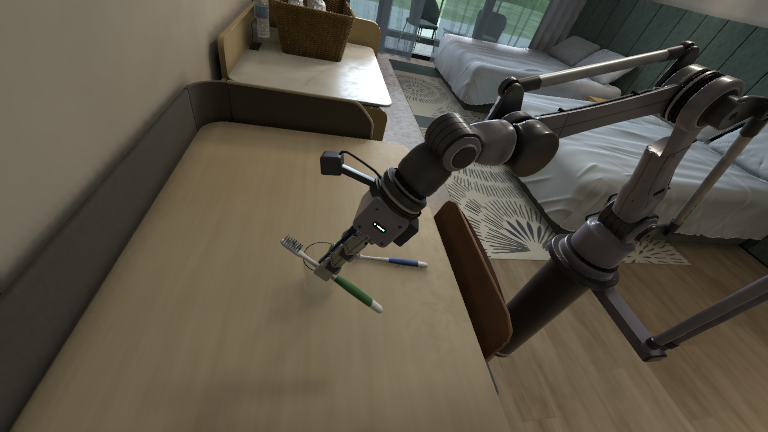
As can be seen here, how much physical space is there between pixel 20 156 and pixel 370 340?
562 mm

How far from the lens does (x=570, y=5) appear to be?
15.523 ft

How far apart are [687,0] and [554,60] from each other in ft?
4.74

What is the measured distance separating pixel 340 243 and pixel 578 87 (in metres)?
4.59

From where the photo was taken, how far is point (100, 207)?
50.1 centimetres

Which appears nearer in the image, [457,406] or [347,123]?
[457,406]

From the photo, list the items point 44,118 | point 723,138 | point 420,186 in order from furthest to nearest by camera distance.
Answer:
point 723,138
point 44,118
point 420,186

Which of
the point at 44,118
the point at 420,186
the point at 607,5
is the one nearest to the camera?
the point at 420,186

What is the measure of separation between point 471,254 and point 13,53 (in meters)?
0.83

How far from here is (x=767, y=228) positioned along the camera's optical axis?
8.405ft

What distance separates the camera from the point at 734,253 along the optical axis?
2.72m

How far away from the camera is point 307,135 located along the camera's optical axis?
100.6 centimetres

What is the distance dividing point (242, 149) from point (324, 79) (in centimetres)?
55.3

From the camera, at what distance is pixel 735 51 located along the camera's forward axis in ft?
9.62

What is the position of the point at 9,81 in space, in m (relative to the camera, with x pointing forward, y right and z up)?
(0.364, -0.460, 0.165)

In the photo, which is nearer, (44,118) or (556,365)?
(44,118)

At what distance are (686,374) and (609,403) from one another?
63.2 centimetres

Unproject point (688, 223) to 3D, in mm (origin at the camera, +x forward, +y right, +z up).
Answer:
(2339, 2402, -59)

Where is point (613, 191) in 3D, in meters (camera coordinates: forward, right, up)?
(2.001, 1.549, 0.165)

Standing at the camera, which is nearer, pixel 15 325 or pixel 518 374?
pixel 15 325

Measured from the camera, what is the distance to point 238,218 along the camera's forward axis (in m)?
0.68

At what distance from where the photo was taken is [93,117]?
506mm

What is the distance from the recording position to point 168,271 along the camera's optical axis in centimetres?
55.2
